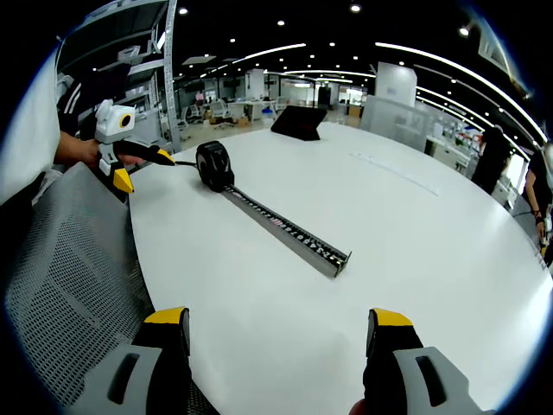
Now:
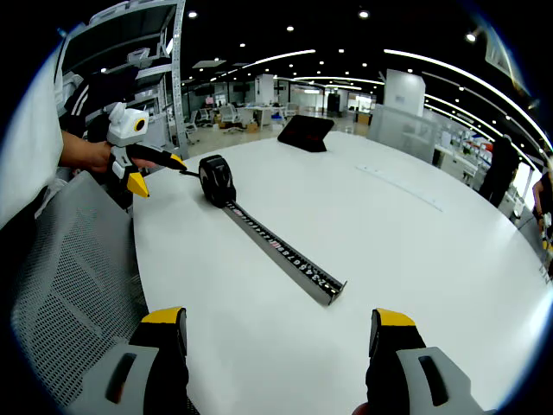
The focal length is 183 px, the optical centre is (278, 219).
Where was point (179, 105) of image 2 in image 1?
[171, 100]
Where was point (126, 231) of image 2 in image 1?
[123, 222]
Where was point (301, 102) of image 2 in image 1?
[291, 96]
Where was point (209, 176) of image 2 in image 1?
[207, 161]
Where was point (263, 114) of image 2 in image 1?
[254, 108]
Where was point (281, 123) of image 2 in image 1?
[272, 117]
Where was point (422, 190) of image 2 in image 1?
[416, 175]
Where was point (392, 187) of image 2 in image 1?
[386, 171]
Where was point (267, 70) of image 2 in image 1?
[257, 65]
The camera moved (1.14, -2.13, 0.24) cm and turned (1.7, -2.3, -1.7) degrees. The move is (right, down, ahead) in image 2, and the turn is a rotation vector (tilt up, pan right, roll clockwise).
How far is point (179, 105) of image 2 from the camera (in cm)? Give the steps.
Match in image 1: (171, 100)
Lens distortion: too large to triangulate
Estimated depth: about 76.4 cm
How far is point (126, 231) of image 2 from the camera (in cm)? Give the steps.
Match in image 1: (123, 222)
Lens distortion: too large to triangulate
Estimated depth: about 26.8 cm
